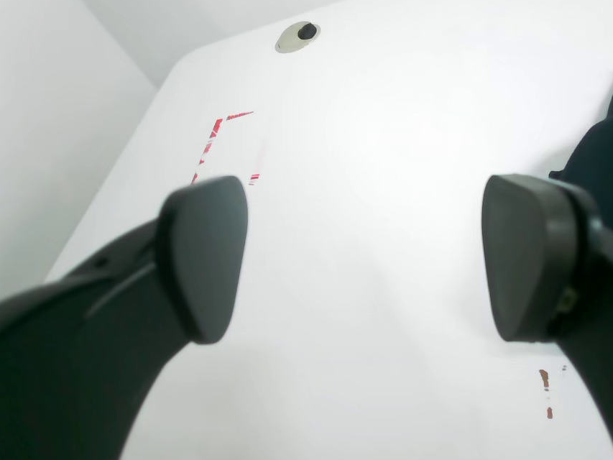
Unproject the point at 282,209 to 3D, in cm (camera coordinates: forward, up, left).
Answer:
(35.4, 1.8, 1.9)

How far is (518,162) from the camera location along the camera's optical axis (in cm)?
26.3

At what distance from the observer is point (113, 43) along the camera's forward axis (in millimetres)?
810

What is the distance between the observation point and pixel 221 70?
0.58 metres

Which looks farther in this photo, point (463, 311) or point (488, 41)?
point (488, 41)

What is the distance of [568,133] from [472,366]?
7.26 inches

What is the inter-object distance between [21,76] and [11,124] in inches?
3.18

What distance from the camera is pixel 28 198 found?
667 mm

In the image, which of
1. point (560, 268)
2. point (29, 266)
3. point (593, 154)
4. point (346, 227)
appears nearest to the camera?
point (560, 268)

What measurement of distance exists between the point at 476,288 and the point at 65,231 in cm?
68.0

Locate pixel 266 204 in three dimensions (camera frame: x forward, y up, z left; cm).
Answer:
(36.8, 2.3, 3.4)

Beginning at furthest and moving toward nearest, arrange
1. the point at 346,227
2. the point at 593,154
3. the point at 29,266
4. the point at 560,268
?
the point at 29,266, the point at 346,227, the point at 593,154, the point at 560,268

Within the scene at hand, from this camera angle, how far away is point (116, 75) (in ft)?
2.65

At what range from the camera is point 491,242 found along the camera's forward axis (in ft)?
0.30

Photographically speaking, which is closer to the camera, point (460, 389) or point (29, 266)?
point (460, 389)

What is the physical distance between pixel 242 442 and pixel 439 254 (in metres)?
0.17

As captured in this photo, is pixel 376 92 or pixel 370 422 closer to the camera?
pixel 370 422

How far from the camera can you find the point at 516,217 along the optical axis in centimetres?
7.8

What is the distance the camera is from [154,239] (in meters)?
0.08

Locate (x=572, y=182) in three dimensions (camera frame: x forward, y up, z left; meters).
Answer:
(0.195, 0.026, -0.148)

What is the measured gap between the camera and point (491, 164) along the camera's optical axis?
0.27 metres

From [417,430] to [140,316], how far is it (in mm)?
175

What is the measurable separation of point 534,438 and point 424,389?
0.06 m
